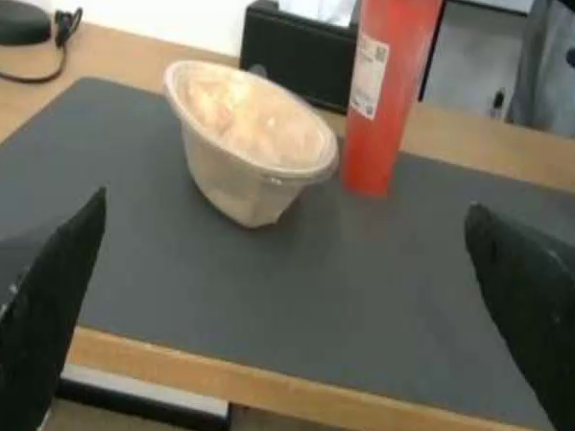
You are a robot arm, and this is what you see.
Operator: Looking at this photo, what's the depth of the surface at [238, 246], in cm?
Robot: Roughly 39.7 centimetres.
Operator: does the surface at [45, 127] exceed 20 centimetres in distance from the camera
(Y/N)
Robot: Y.
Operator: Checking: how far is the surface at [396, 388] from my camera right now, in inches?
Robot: Roughly 12.5 inches.
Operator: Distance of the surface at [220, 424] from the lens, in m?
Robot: Roughly 1.246 metres.
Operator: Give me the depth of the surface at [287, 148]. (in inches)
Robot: Roughly 18.7 inches.
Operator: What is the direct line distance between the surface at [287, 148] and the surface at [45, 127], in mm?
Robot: Roughly 258 millimetres.
